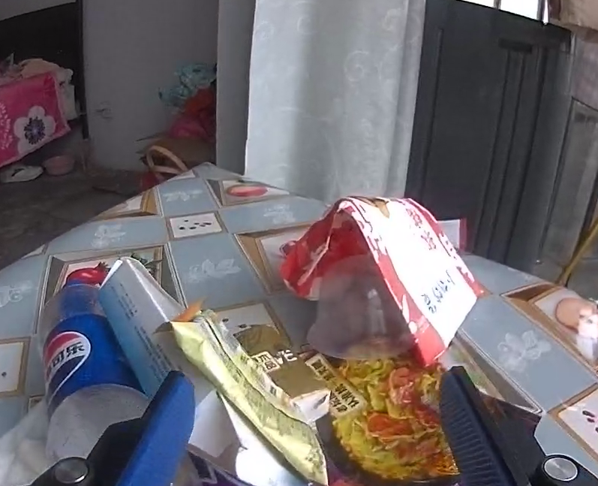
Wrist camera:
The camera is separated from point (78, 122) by 2.24 m.
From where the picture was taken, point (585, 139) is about 1.31 m away.
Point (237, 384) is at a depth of 0.17 m.
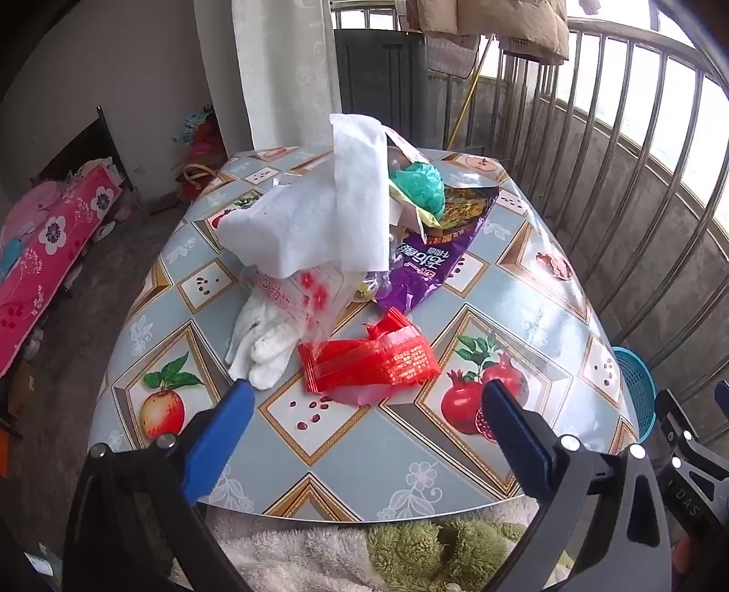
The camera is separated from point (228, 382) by 0.23 m.
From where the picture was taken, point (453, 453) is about 0.18 m away.
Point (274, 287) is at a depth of 0.25 m.
